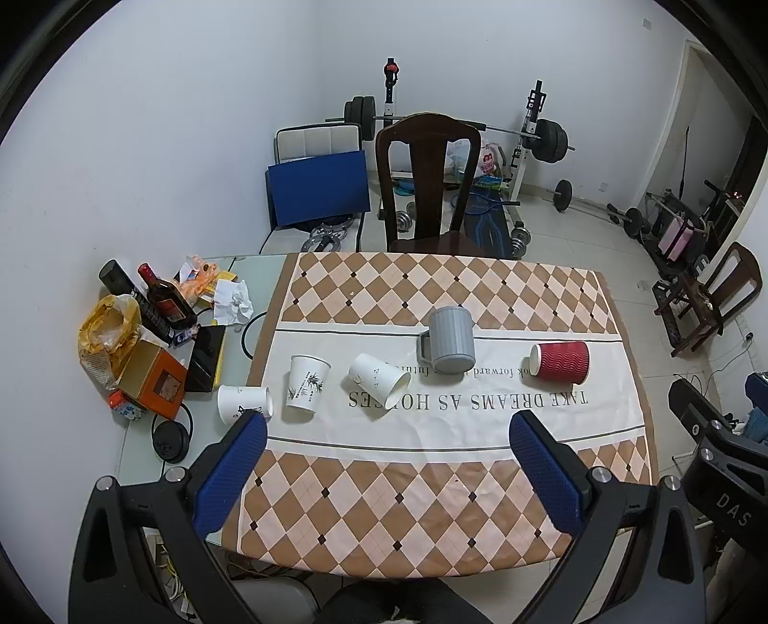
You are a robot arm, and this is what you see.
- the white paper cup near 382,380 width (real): 0.059 metres
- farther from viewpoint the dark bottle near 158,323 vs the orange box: the dark bottle
